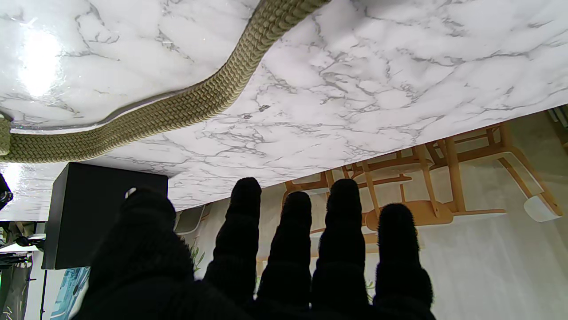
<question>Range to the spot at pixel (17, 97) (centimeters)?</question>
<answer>~20.0 cm</answer>
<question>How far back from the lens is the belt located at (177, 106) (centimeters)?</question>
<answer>~22.4 cm</answer>
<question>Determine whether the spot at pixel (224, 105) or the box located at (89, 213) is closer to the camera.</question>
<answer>the spot at pixel (224, 105)</answer>
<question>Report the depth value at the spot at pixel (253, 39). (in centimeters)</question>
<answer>~16.1 cm</answer>
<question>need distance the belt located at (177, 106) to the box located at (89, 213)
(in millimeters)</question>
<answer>~247 mm</answer>
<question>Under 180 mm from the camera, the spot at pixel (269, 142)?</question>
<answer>no</answer>
